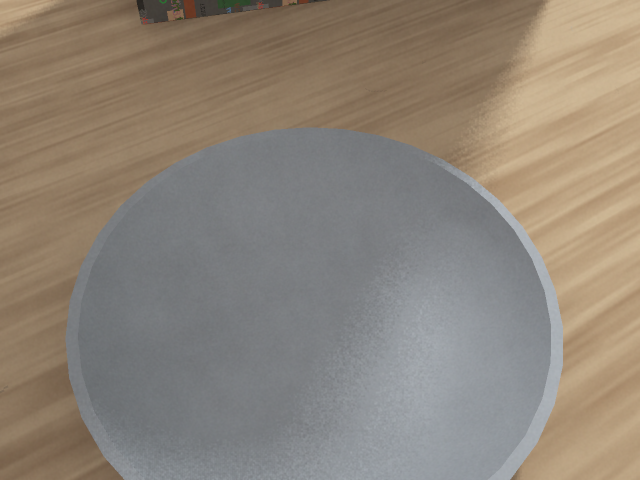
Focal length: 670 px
The image puts the bowl at pixel (314, 319) at a depth of 19.4 centimeters.
The camera is separated from the point at (435, 148) by 24.4 centimeters.
The camera sees the point at (498, 404) at a depth of 16.9 centimeters.
